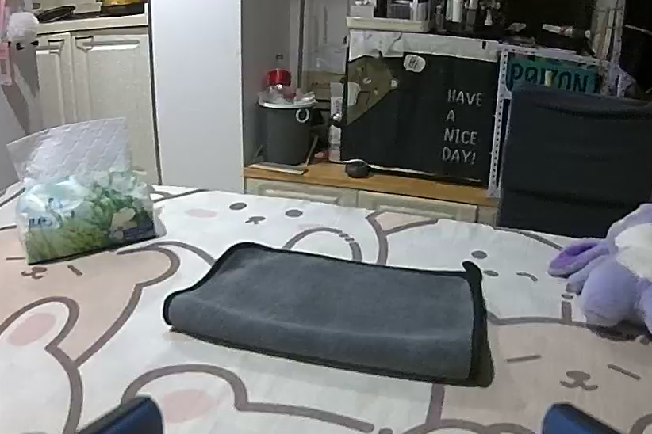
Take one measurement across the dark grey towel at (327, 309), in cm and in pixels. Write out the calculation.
True size ≈ 30.6 cm
Edge pixels: (170, 295), (484, 324)
Size in the image = √((484 - 170)² + (324 - 295)²) = 315 px
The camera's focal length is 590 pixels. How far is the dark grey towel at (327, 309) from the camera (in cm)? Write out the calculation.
Distance = focal length · true size / size in the image = 590 · 30.6 / 315 = 57.3 cm
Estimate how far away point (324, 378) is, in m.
0.507
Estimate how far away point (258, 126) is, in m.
2.497
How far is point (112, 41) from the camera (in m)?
2.355
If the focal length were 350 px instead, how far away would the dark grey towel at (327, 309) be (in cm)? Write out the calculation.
Distance = focal length · true size / size in the image = 350 · 30.6 / 315 = 34.0 cm
